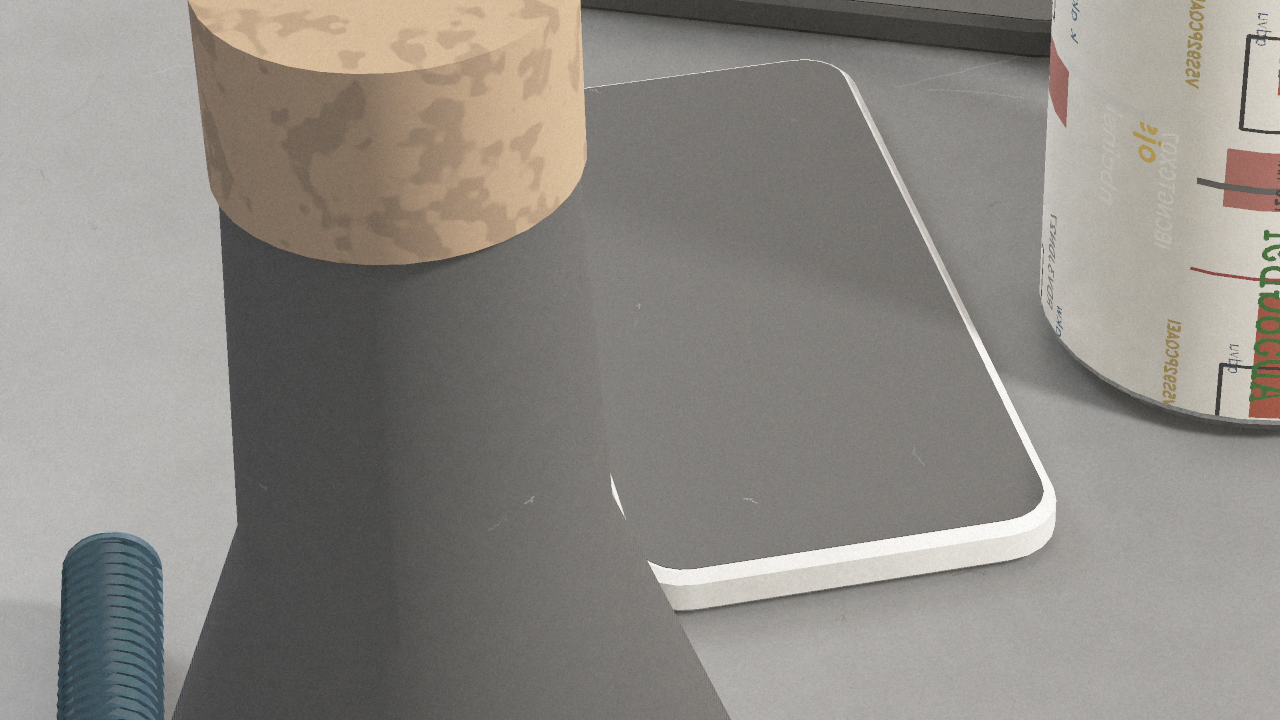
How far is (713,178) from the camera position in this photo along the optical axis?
2.154 ft

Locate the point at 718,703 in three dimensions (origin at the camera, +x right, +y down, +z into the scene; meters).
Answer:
(0.007, 0.031, 0.327)

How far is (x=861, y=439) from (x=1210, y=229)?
66 millimetres

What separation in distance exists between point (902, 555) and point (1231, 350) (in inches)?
2.64

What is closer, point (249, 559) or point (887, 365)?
point (249, 559)

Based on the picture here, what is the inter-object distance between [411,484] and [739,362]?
12.81 inches

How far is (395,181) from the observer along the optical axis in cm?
27.1

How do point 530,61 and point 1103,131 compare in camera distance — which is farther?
point 1103,131

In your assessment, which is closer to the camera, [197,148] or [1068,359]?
[1068,359]

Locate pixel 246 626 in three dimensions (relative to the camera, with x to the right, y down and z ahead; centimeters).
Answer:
(-3.3, 2.2, 30.5)

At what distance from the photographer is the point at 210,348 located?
0.633 m

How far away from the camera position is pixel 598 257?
0.637 meters

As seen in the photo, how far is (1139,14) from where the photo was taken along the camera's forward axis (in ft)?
1.860

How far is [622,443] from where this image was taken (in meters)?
0.594

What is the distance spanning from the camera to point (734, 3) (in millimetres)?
711

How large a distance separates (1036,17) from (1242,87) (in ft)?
0.454

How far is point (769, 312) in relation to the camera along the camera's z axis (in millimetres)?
623

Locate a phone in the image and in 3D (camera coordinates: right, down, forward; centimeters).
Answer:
[787, 347], at (2.5, -0.2, 61.4)
